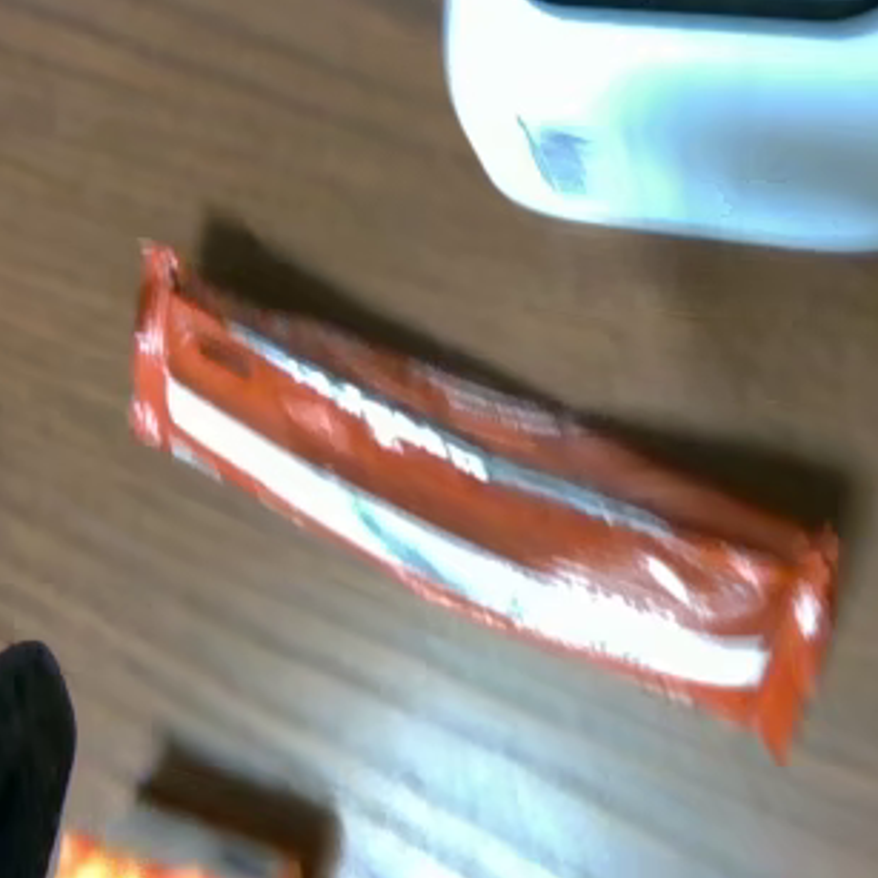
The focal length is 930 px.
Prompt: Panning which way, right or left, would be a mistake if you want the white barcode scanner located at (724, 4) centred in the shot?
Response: Left.

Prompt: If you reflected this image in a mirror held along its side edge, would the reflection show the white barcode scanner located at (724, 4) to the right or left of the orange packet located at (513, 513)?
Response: Left.

